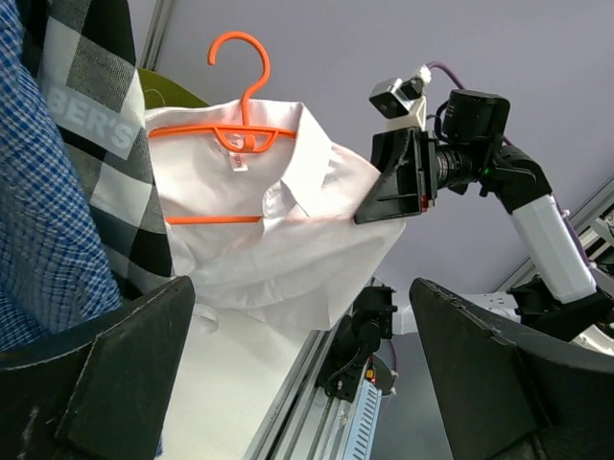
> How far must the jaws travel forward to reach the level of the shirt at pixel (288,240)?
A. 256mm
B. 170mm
B
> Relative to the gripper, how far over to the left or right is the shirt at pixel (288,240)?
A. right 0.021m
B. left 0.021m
B
